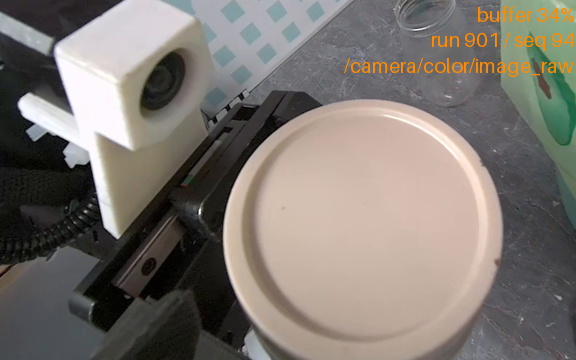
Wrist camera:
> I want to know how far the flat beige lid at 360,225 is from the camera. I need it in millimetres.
113 mm
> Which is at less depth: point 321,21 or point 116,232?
Point 116,232
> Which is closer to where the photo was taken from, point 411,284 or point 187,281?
Point 411,284
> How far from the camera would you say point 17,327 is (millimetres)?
676 mm
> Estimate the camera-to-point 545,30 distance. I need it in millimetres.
118 mm
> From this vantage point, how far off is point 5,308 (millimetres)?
718 mm
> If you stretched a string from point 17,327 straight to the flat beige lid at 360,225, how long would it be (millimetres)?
705 mm
